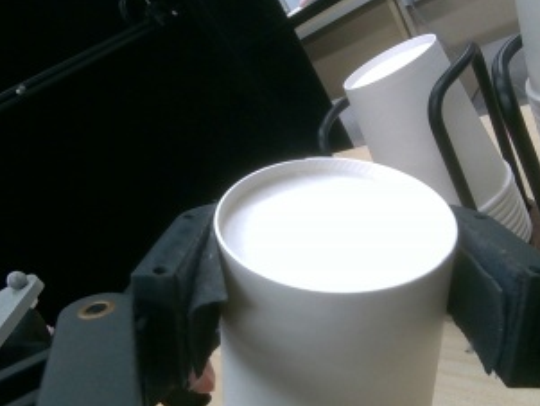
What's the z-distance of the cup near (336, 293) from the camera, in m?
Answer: 0.069 metres
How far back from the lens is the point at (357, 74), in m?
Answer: 0.220 metres
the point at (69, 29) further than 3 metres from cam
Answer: Nope
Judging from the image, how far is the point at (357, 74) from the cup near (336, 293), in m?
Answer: 0.180 metres
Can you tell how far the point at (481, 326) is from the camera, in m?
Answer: 0.076 metres
